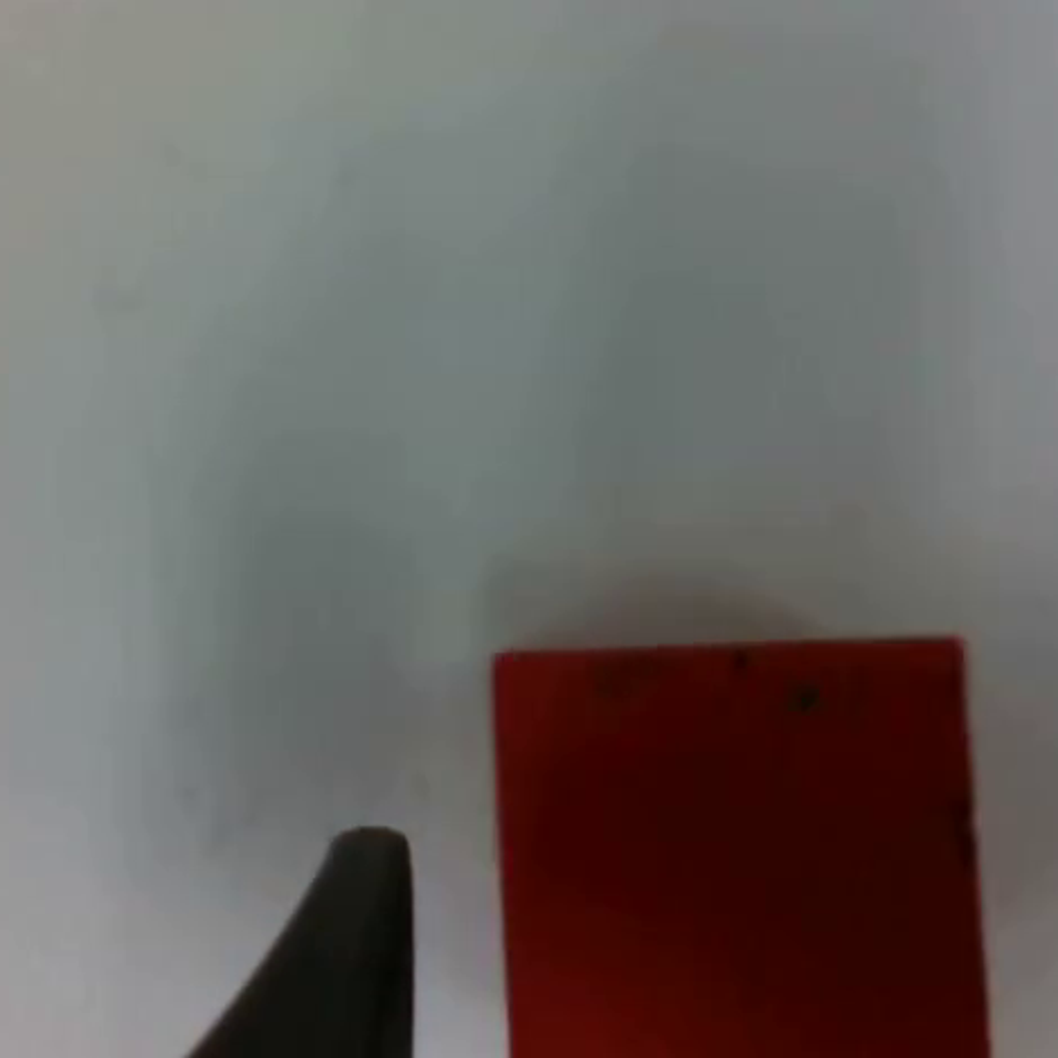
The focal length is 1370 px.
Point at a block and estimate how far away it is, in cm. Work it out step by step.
Pixel: (734, 843)
Opposite edges: (501, 863), (975, 846)
Size in the image = √((975 - 501)² + (863 - 846)²) = 474 px
Real size ≈ 5.0 cm
Depth = focal length · real size / size in the image = 1370 · 5.0 / 474 = 14.5 cm
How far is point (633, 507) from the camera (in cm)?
19.2
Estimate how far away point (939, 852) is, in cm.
14.4
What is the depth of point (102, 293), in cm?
19.9
